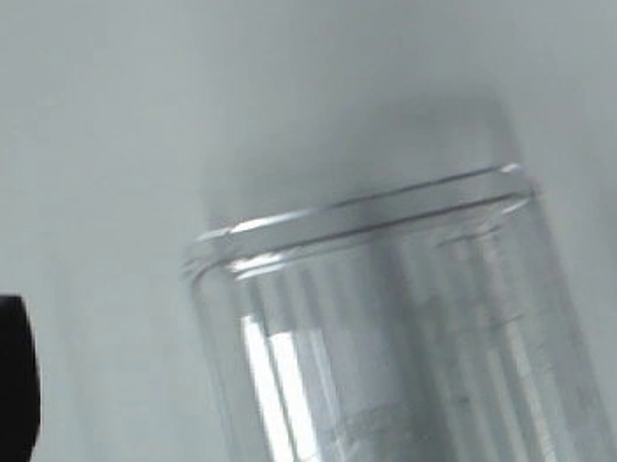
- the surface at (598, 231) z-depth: 0.358 m.
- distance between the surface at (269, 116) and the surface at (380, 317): 0.095 m.
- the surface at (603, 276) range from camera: 0.358 m.
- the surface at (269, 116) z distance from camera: 0.366 m.
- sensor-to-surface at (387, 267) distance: 0.362 m.
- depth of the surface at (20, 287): 0.370 m.
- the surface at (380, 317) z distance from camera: 0.362 m.
